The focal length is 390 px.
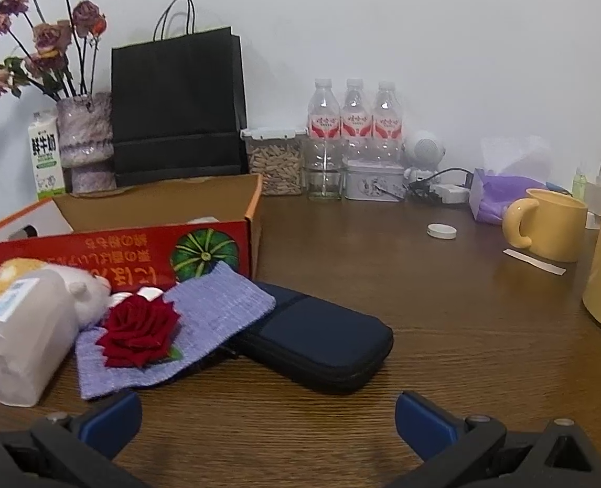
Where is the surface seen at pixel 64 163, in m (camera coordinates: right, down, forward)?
(-0.483, -0.185, 0.697)

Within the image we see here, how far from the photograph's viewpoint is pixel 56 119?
0.70m

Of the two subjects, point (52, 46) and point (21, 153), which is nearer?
point (52, 46)

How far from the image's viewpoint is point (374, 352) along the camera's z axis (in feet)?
0.73

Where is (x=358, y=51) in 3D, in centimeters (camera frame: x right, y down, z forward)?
(12.4, -40.1, 73.2)

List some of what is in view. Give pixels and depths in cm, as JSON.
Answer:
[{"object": "dark blue pouch", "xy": [315, 338], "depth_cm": 23.2}, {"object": "red rose", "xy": [141, 323], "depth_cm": 22.8}, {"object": "yellow mug", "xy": [550, 232], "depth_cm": 43.1}, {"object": "purple cloth", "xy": [185, 326], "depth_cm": 25.5}]

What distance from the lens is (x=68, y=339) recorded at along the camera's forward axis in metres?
0.24

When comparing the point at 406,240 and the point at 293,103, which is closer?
the point at 406,240

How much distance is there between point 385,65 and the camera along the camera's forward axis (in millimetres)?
739

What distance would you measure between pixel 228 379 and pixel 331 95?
64.0cm

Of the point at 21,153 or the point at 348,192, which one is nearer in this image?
the point at 348,192

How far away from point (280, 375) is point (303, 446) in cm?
6.2

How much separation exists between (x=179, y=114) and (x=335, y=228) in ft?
1.24

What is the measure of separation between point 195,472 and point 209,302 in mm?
129

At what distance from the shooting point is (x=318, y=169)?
0.70 meters

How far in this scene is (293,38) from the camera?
727 mm

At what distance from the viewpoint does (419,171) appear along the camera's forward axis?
2.456ft

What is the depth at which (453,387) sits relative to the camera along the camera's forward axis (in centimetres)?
22.5
